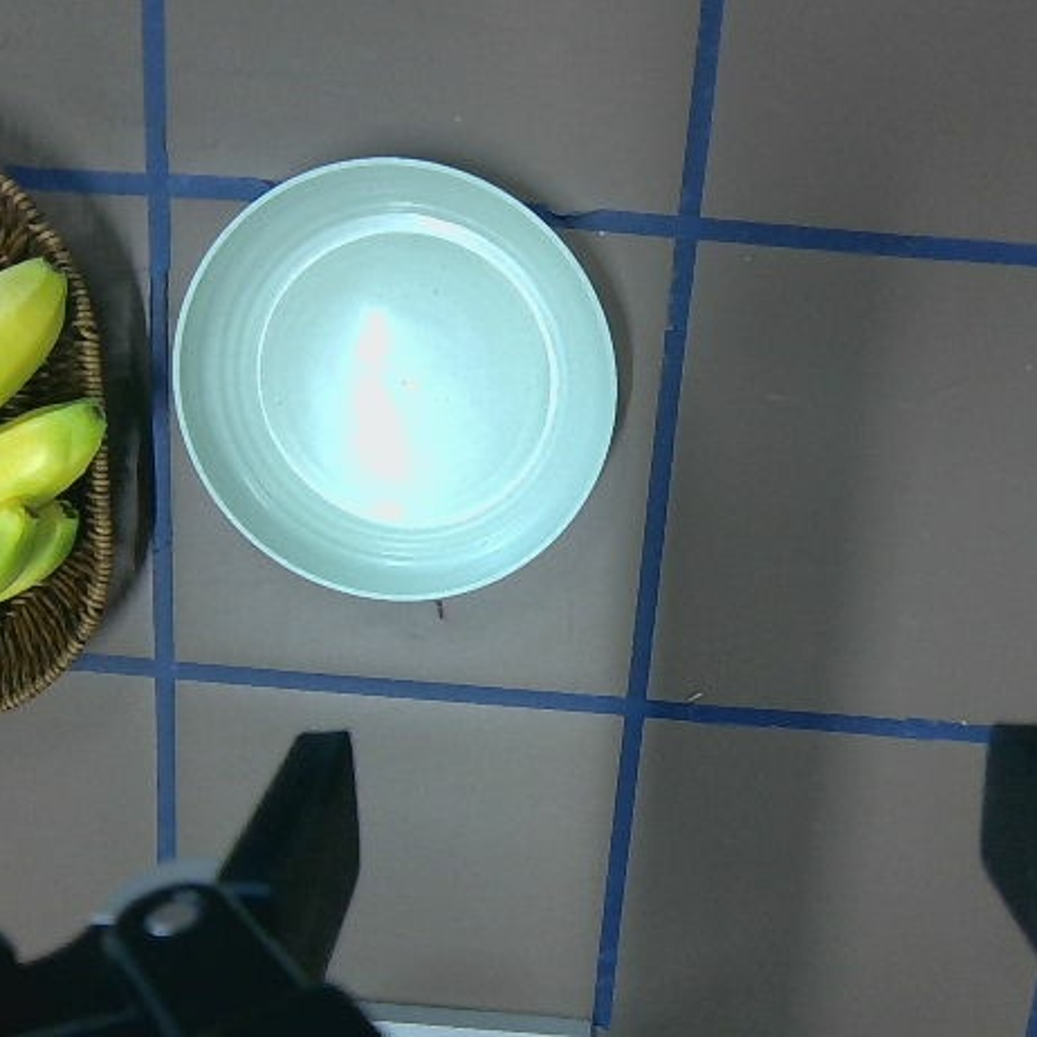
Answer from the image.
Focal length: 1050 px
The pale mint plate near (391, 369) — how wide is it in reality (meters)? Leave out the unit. 0.19
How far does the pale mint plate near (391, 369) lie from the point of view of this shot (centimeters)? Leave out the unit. 48
